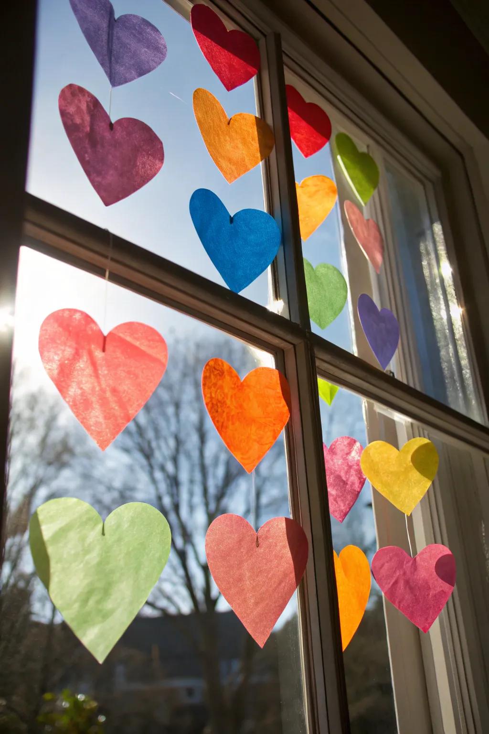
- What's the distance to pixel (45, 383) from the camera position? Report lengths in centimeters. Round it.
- roughly 70 centimeters
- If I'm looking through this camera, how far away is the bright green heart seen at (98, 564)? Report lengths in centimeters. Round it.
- roughly 67 centimeters
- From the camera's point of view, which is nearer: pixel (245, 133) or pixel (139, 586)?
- pixel (139, 586)
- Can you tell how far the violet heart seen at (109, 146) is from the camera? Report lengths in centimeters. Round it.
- roughly 77 centimeters
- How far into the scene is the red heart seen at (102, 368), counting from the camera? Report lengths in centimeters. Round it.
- roughly 71 centimeters
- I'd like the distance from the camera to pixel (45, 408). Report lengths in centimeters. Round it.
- roughly 70 centimeters
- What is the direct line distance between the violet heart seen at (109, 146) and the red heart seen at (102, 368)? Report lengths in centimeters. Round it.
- roughly 18 centimeters
